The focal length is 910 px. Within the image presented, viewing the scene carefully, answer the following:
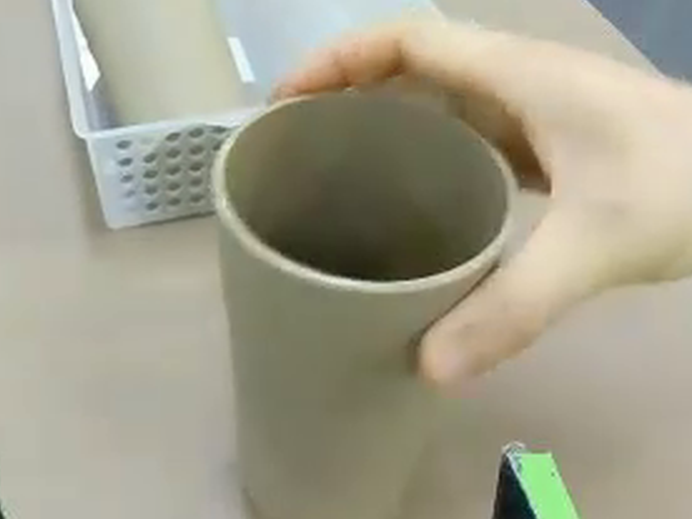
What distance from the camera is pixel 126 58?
0.452 m

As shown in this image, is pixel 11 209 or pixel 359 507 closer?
pixel 359 507

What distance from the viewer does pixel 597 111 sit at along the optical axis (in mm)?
236

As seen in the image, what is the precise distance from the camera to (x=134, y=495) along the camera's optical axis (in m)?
0.355

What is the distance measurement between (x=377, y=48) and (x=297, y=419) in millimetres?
117

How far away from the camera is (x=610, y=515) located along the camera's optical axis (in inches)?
14.31

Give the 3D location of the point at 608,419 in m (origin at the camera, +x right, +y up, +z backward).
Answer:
(0.120, -0.073, -0.401)

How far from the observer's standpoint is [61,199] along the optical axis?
482mm

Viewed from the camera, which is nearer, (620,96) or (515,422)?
(620,96)

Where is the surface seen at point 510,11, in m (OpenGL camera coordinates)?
(0.127, 0.186, -0.668)

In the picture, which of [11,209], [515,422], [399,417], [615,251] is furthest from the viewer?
[11,209]

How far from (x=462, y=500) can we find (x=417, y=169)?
15.3 cm

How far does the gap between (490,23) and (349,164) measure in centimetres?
40.1

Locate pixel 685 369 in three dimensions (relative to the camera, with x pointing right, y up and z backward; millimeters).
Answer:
(167, -55, -425)

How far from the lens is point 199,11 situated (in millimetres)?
478

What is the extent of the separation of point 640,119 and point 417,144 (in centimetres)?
7.4

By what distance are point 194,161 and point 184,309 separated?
0.074 meters

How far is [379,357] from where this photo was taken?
0.826 feet

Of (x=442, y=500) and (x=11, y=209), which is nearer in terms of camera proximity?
(x=442, y=500)

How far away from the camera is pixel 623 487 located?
374 mm

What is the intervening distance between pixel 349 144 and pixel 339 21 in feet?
1.202

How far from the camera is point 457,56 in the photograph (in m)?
0.258

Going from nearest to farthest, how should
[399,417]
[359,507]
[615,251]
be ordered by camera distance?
[615,251] < [399,417] < [359,507]
